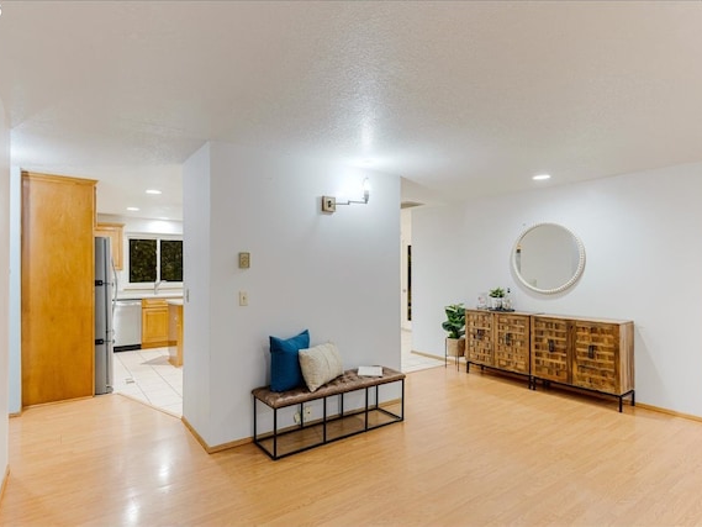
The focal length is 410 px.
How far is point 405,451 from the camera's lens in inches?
120

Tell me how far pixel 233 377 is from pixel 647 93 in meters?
3.17

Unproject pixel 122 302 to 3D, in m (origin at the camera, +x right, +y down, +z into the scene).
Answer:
(-3.64, 0.63, 6.41)

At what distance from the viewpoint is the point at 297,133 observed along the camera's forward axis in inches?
113

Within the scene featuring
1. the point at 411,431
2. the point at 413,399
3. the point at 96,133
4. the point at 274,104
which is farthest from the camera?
the point at 413,399

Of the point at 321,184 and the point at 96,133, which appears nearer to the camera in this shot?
the point at 96,133

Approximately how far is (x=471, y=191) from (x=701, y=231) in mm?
2218

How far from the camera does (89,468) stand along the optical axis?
8.91 feet

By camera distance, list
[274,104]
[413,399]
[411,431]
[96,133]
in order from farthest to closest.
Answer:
1. [413,399]
2. [411,431]
3. [96,133]
4. [274,104]

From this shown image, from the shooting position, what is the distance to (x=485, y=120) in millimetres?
2642

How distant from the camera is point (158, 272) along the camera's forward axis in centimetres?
739

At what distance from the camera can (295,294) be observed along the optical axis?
134 inches

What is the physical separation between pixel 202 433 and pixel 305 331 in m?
1.10

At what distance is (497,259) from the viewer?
5.36 m

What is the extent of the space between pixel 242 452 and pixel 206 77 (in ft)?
8.25

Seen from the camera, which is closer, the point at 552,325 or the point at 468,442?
the point at 468,442

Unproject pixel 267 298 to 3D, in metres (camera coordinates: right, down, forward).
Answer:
(-0.67, 0.28, 3.25)

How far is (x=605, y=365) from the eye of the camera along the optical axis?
13.2 ft

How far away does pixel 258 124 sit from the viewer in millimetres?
2667

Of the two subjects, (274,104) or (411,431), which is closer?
(274,104)

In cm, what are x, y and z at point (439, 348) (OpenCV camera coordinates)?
(132, 127, 613)

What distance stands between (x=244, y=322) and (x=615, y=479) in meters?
2.71

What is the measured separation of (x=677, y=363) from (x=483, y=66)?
11.8 ft
